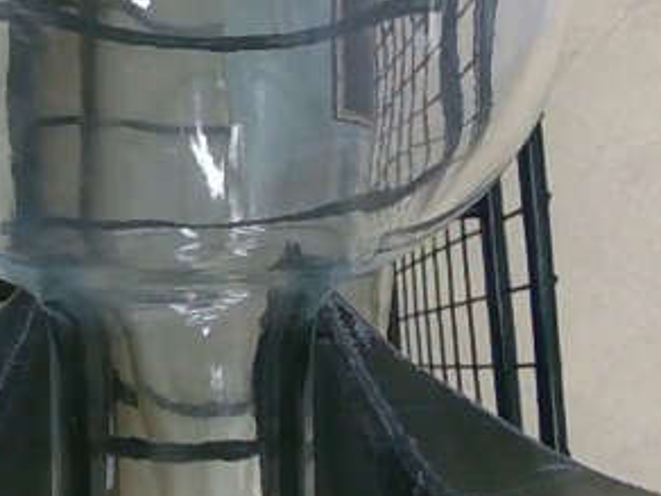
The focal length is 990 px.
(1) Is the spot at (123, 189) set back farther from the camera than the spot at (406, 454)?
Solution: yes
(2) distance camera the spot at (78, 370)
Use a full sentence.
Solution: The camera sees the spot at (78, 370) at a depth of 11.6cm.
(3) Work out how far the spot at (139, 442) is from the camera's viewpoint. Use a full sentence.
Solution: The spot at (139, 442) sits 11.7cm from the camera.
